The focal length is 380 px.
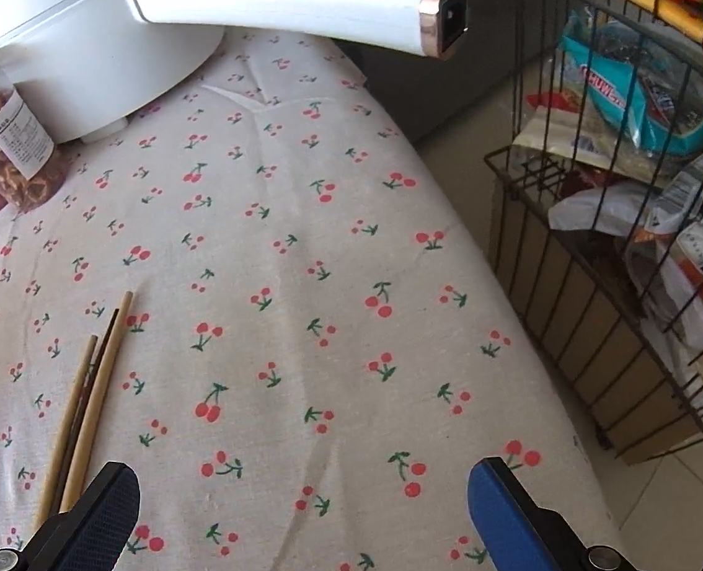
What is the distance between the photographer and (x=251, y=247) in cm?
22.9

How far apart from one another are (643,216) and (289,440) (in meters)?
0.250

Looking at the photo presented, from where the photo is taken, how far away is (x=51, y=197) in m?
0.283

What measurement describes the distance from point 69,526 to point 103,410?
0.123 metres

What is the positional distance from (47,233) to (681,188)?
1.307ft

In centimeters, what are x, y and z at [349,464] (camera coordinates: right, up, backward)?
(0.0, -6.6, -16.2)

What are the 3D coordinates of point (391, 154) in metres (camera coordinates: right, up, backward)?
(0.024, 0.075, -0.257)

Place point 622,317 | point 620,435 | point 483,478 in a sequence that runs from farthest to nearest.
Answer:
1. point 620,435
2. point 622,317
3. point 483,478

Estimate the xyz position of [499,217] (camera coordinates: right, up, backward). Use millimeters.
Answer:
(140, 66, -419)

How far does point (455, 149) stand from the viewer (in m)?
0.699

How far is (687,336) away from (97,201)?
0.401 m

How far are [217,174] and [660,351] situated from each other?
324mm

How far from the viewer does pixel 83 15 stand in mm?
223

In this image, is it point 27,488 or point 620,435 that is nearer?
point 27,488

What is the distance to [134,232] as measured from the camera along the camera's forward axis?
0.812 feet

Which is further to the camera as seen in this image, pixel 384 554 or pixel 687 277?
pixel 687 277

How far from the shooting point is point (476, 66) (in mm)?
687

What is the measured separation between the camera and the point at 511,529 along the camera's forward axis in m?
0.084

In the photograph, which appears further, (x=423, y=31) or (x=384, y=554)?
(x=423, y=31)

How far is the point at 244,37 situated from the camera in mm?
366

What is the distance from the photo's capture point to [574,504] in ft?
0.461

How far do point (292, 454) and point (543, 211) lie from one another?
0.283 metres

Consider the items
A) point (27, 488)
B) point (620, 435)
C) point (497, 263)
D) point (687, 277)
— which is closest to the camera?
point (27, 488)
